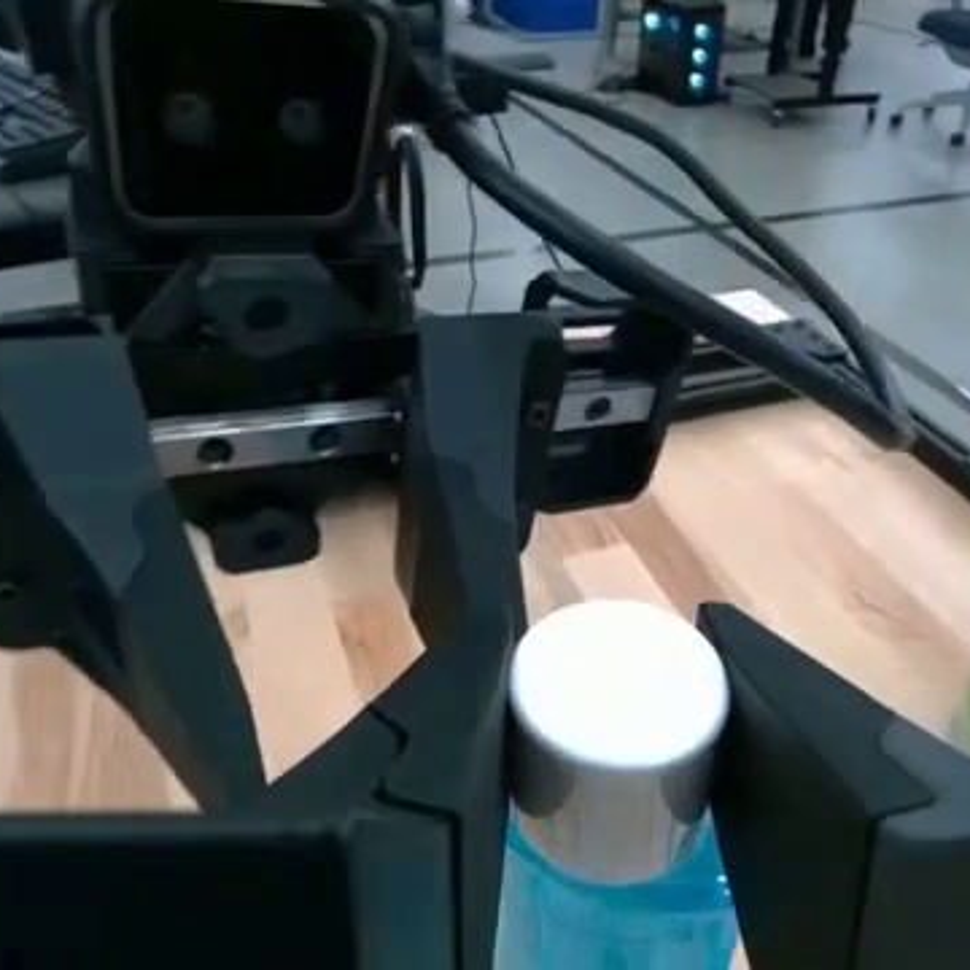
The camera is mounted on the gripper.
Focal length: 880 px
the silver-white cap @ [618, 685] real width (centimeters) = 1.9
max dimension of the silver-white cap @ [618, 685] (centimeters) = 3.0
